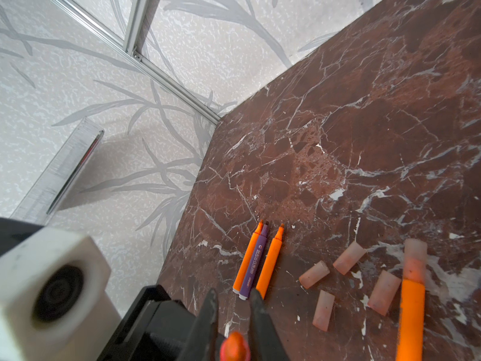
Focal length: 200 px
[INFO] the translucent pinkish pen cap at pixel (415, 247) major axis length: 3.5 cm.
[INFO] sensor-to-purple pen distance: 34.1 cm.
[INFO] range the purple pen at pixel (261, 243) to the translucent pinkish pen cap at pixel (415, 247): 20.0 cm.
